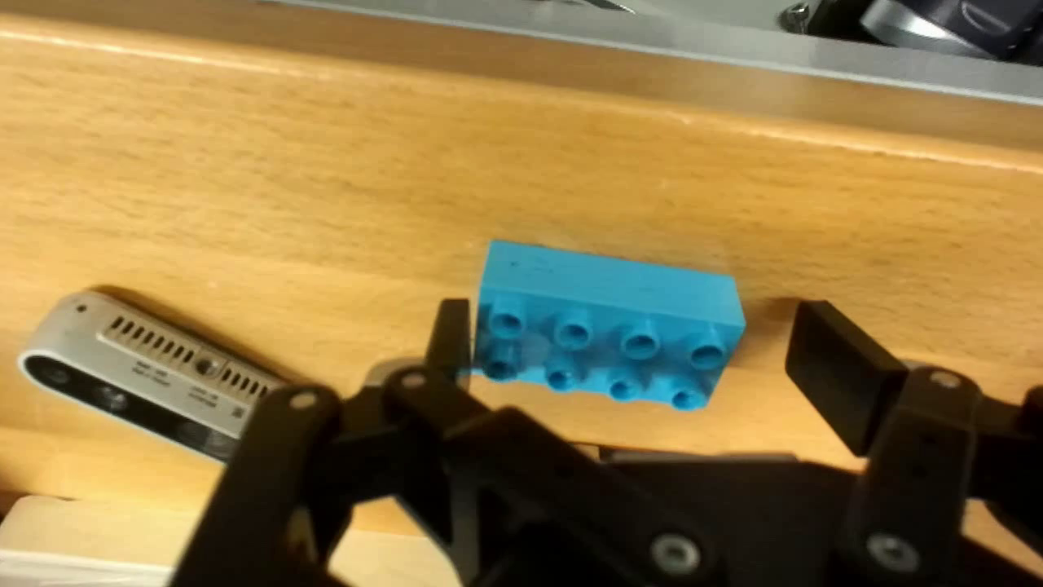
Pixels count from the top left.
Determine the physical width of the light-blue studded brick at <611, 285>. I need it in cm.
3.5 cm.
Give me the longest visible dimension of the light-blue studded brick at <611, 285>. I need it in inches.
2.5 in.
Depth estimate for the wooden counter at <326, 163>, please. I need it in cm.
14.6 cm.
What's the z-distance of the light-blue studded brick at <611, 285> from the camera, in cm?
14.9 cm.
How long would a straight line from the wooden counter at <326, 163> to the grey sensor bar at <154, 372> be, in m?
0.089 m.
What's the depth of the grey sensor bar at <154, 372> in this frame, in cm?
17.9 cm.
